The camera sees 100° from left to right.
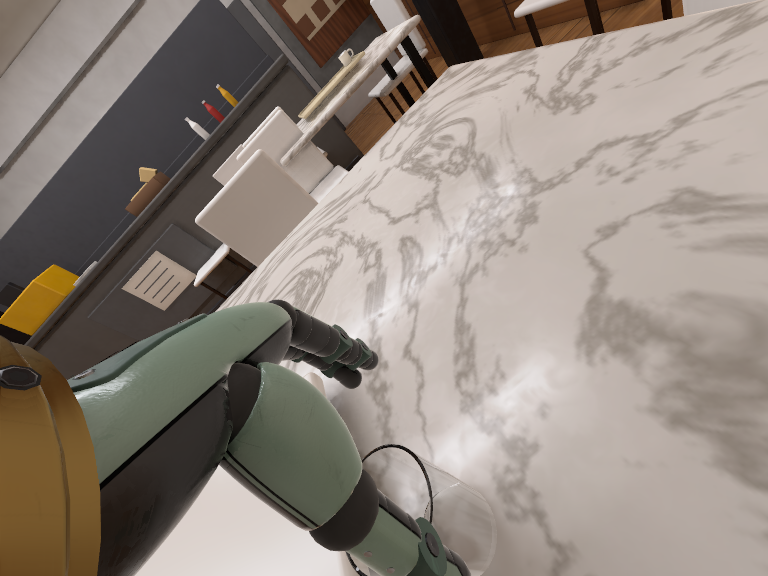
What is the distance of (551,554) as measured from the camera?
0.644 ft

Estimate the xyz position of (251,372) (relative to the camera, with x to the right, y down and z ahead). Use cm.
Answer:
(-3.1, 1.9, 7.5)

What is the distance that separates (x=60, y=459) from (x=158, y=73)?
13.634 ft

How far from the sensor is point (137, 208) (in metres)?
3.017

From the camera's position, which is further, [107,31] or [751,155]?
[107,31]

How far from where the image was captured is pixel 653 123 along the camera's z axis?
330 mm

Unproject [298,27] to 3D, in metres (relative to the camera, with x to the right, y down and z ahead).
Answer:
(-1.074, -3.273, 4.078)

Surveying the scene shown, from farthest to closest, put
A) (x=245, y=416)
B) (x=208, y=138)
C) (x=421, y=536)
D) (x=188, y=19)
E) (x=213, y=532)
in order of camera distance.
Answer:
(x=188, y=19), (x=208, y=138), (x=213, y=532), (x=421, y=536), (x=245, y=416)

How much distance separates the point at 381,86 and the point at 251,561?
3025mm

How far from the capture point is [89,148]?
122.25 inches

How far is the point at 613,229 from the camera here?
0.957 feet

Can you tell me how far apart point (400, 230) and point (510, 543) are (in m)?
0.417

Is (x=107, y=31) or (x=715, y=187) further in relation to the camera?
(x=107, y=31)

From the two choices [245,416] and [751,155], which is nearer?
[245,416]

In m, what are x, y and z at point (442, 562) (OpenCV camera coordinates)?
(0.016, 0.076, 0.090)

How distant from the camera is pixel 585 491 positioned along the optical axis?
203 millimetres

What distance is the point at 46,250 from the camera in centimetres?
335.9

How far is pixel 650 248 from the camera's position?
0.262 m

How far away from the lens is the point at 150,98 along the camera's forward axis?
308.6cm

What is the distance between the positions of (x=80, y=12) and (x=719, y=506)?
18.191 feet

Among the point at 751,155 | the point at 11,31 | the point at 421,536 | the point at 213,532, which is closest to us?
the point at 421,536

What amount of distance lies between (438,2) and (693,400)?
3238 millimetres

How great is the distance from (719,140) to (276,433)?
0.403 metres
